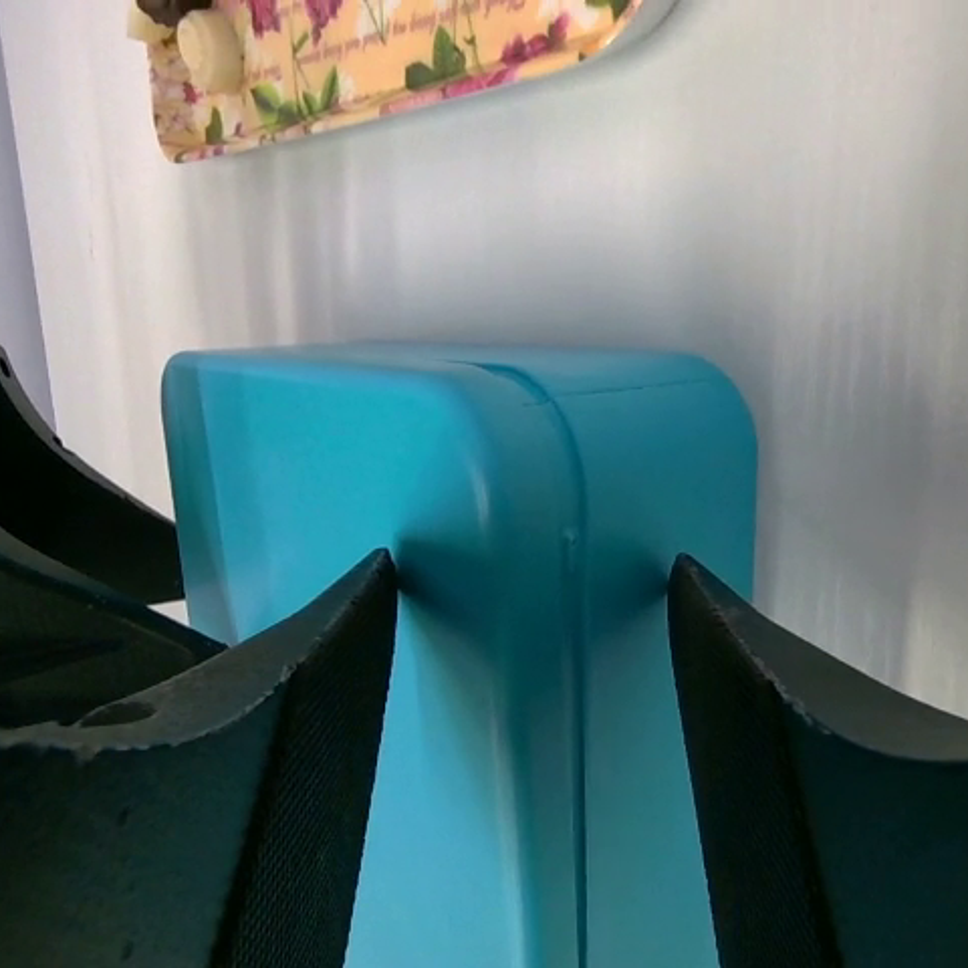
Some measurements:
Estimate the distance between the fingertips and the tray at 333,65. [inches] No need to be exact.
~8 in
